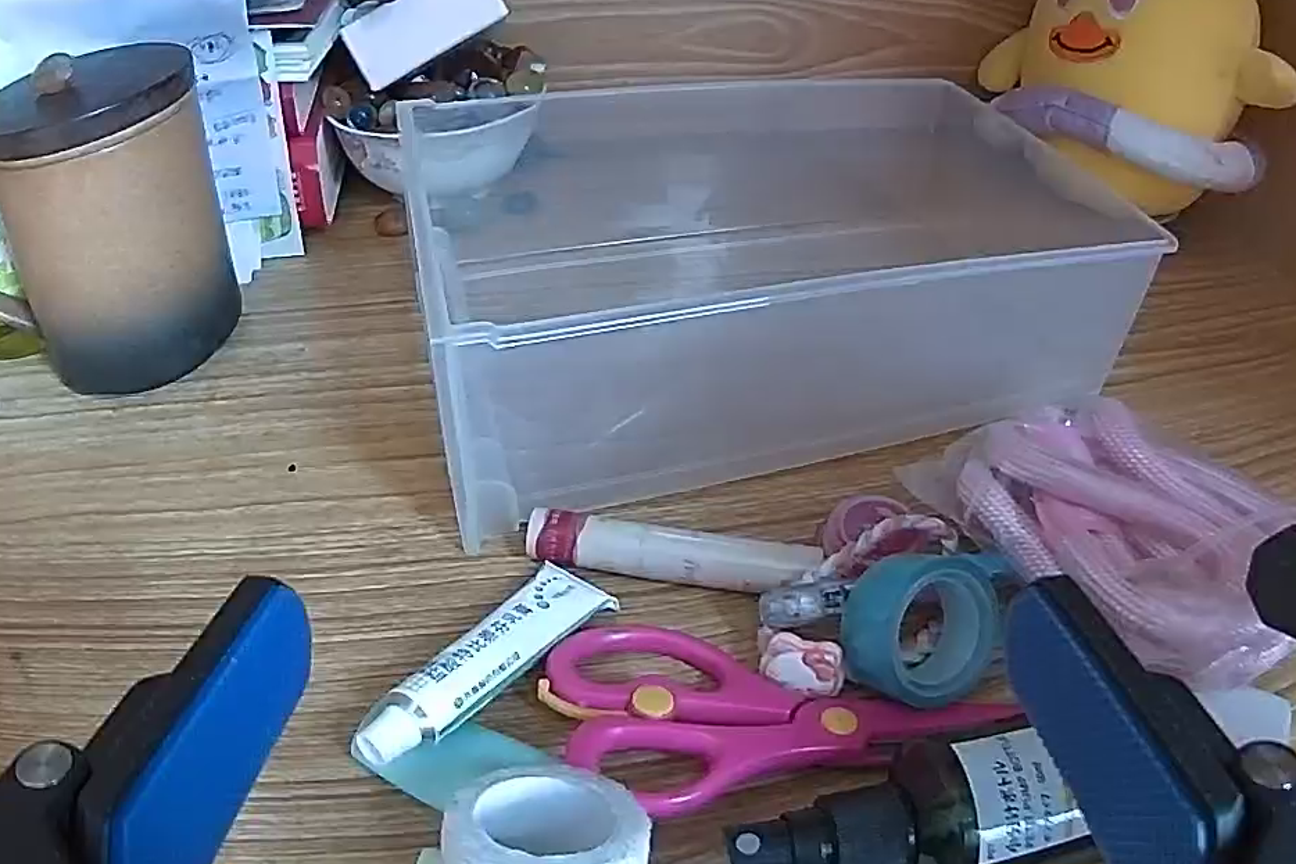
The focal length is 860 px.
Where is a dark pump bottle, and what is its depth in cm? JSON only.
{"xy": [978, 816], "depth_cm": 14.0}
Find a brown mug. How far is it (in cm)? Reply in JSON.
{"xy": [92, 171], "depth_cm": 22.9}
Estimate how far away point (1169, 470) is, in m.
0.22
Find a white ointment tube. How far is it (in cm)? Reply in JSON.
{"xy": [555, 602], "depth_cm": 21.3}
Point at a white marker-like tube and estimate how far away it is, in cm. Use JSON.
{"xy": [747, 565], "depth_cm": 22.9}
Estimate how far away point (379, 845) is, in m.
0.17
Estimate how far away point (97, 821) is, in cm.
5.7
